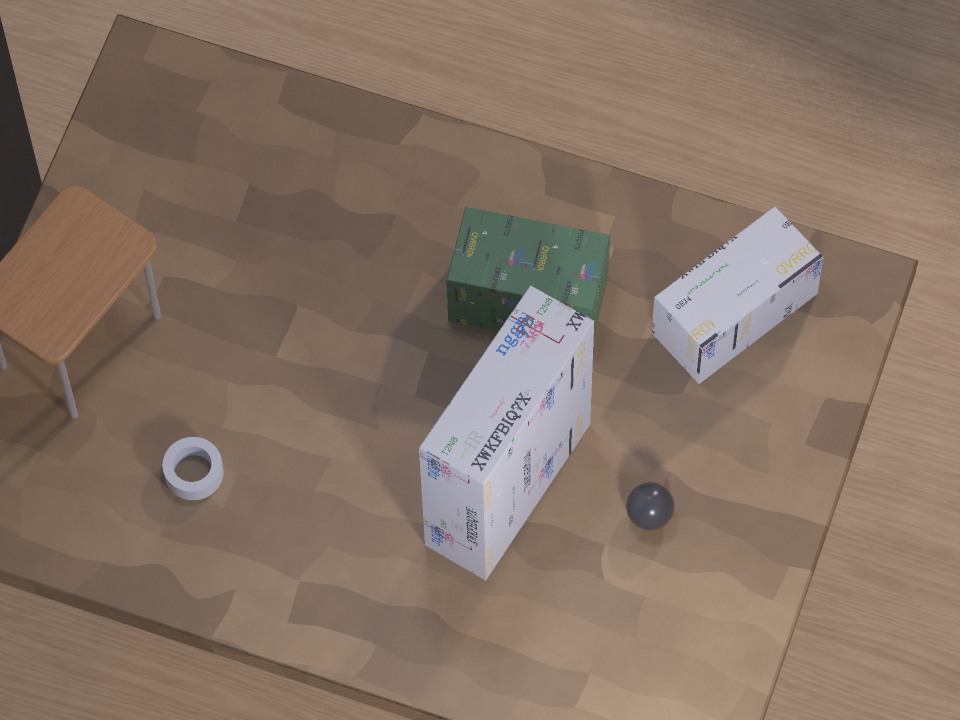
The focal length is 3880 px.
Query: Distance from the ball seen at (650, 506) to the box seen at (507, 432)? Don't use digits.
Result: twenty centimetres
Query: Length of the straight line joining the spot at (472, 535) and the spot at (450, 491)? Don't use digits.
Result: seven centimetres
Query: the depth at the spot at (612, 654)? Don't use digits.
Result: three hundred fifteen centimetres
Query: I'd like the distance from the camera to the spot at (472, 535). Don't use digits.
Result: three hundred ten centimetres
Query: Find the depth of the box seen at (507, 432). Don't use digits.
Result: three hundred one centimetres
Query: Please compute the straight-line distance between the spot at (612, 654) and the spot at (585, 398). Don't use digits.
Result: twenty-one centimetres
